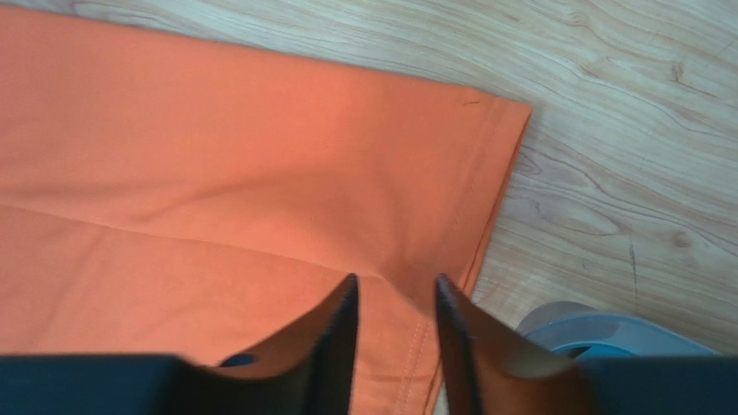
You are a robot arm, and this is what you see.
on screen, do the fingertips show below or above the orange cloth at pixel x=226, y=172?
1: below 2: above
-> 1: below
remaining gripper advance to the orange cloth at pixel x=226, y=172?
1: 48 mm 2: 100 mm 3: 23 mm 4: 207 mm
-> 2: 100 mm
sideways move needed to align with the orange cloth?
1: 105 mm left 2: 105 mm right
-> 1: 105 mm left
